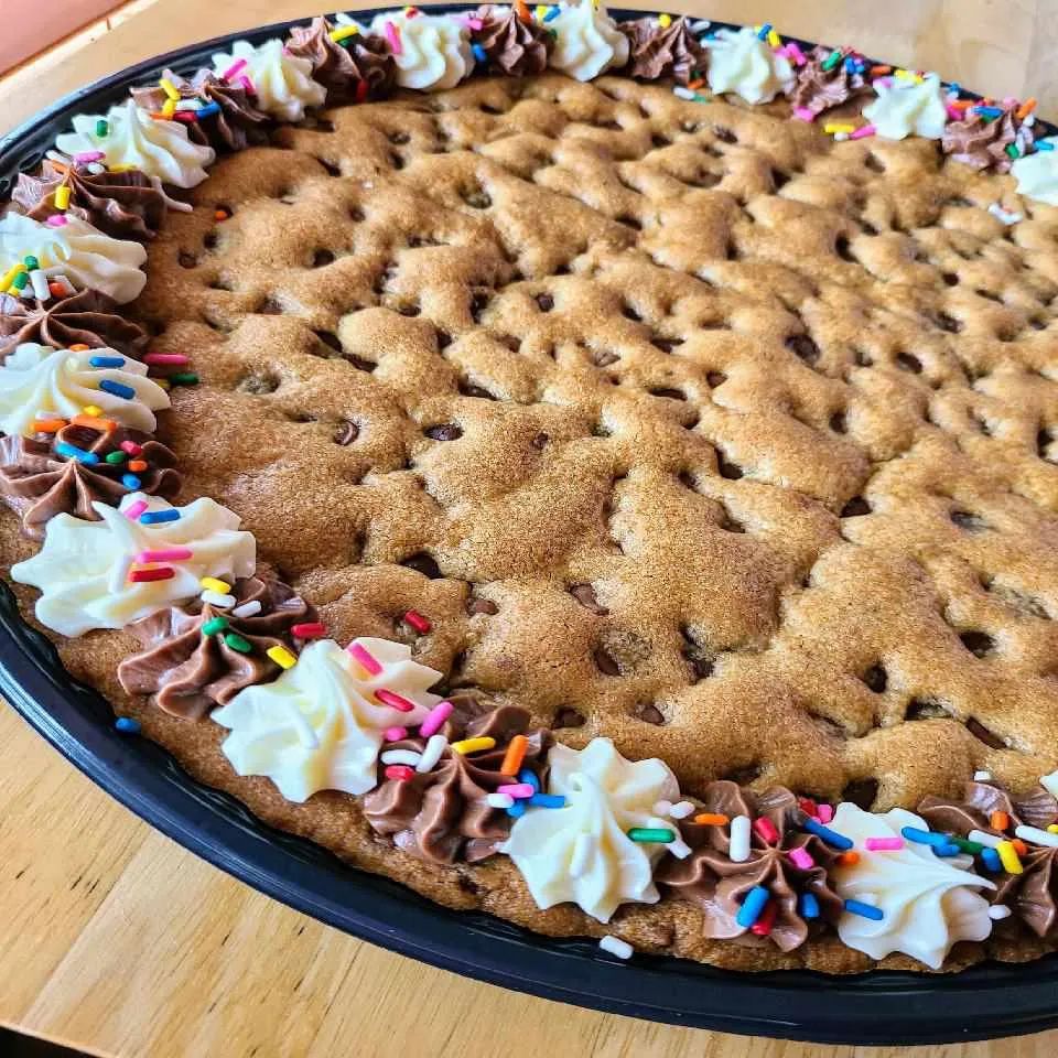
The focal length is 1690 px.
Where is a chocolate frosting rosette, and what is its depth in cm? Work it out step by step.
Location: (454, 791)
Edges: (395, 844), (527, 725)
Size in the image = sqrt((527 - 395)^2 + (844 - 725)^2) = 178 px
Real size ≈ 3.0 cm
Distance = focal length * real size / size in the image = 1690 * 3.0 / 178 = 28.5 cm
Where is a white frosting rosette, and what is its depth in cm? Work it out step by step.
Location: (110, 554)
Edges: (20, 583), (251, 535)
Size in the image = sqrt((251 - 20)^2 + (583 - 535)^2) = 236 px
Real size ≈ 4.2 cm
Distance = focal length * real size / size in the image = 1690 * 4.2 / 236 = 30.1 cm
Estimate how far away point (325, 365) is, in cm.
36.3
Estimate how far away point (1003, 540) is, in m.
0.357
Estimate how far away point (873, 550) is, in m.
0.350
